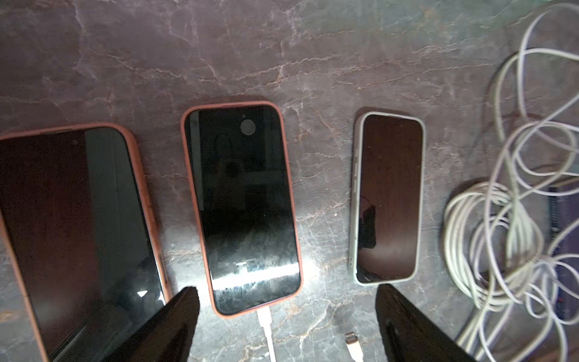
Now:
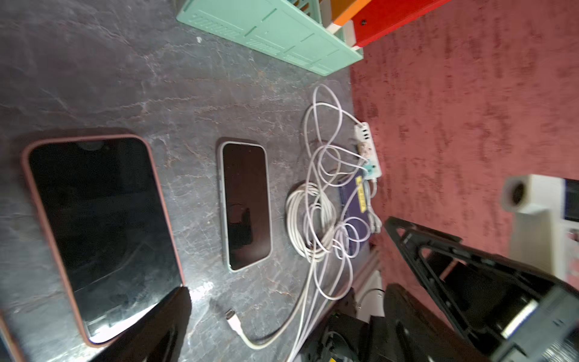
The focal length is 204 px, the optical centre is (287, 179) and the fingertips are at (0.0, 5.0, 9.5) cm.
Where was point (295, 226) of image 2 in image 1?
[458, 245]
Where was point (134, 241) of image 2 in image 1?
[259, 220]
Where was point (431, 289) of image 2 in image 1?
out of view
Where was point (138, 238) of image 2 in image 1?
[263, 218]
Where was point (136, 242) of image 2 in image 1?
[261, 222]
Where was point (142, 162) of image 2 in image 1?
[275, 134]
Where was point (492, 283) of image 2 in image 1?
out of view
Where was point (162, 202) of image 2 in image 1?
[289, 182]
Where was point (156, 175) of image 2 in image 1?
[286, 149]
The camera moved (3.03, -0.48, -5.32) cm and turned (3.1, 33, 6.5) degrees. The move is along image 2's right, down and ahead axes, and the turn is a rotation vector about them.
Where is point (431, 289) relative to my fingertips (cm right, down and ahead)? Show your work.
Match in image 1: out of view, so can't triangulate
Depth ≈ 15.2 cm
Right of the camera ≈ 10.9 cm
Down from the camera ≈ 7.7 cm
Offset = (right, down, depth) - fingertips = (10.9, 7.7, 15.2) - (0.0, 5.0, 9.5) = (10.9, 2.7, 5.7) cm
Between the fingers? no
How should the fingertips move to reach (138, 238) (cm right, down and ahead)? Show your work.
Match in image 1: (263, 218)
Lens distortion: small
Corrected for the turn = (263, 218) rotated by (-3.1, -33, -6.5) degrees = (124, 254)
Disparity in y = 254 - 238 = 16 px
Pixels from centre = 254 - 179 = 75 px
Depth = (focal length · move down - pixels from centre · move ahead) / disparity = (204 · (-0.48) - 75 · (-5.32)) / 16 = (-97.92 - (-399)) / 16 = 301.08 / 16 = 18.8 cm
Right of the camera ≈ -13.8 cm
Down from the camera ≈ 5.1 cm
Offset = (right, down, depth) - fingertips = (-13.8, 5.1, 18.8) - (0.0, 5.0, 9.5) = (-13.8, 0.1, 9.3) cm
Between the fingers? no
